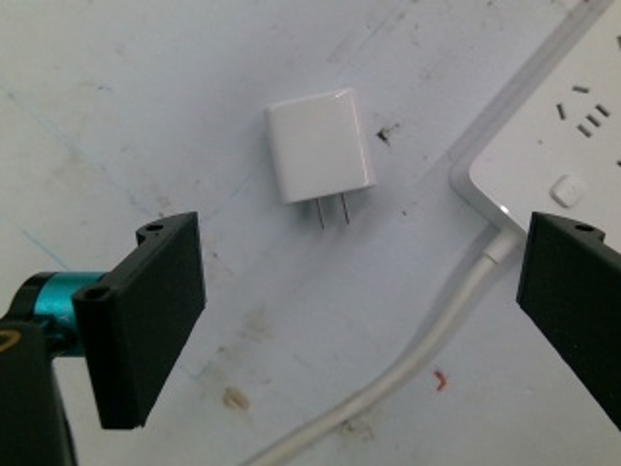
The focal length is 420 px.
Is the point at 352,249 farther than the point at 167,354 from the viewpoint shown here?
Yes

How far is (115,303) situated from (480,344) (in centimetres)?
20.4

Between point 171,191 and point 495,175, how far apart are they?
0.543ft

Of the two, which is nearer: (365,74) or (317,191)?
(317,191)

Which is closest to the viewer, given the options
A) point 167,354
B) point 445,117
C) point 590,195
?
point 167,354

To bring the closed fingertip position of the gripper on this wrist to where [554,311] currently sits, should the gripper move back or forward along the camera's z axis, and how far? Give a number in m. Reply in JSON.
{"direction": "back", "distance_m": 0.018}

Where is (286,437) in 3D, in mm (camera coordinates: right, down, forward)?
(-13, 112, 229)

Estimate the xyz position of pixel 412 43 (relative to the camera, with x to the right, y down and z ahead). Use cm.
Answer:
(5.5, -10.1, 22.3)

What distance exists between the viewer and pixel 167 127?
229 mm

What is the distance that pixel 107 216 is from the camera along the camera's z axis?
0.231 meters

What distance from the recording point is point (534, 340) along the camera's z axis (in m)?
0.224

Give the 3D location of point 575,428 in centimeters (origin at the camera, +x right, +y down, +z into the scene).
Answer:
(14.5, 10.7, 22.4)

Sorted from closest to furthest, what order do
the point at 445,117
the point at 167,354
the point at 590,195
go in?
the point at 167,354 → the point at 590,195 → the point at 445,117

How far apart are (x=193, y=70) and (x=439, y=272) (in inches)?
6.75

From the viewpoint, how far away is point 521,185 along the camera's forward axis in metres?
0.194

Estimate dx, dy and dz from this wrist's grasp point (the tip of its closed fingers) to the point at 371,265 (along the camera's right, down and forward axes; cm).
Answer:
(2.0, 1.0, 11.3)

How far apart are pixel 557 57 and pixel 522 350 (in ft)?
0.496

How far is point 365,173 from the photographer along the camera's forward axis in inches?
7.78

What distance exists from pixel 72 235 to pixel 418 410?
0.211 metres

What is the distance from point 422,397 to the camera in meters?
0.227

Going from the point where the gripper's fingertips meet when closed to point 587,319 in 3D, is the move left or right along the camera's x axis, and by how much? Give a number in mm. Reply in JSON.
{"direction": "right", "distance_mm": 43}

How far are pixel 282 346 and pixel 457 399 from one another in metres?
0.099

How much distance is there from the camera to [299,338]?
0.229 metres

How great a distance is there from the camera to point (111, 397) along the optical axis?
2.93 inches

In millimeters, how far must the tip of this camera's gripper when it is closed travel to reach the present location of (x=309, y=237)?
115

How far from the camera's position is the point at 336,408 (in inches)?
8.94

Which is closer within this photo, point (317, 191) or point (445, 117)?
point (317, 191)
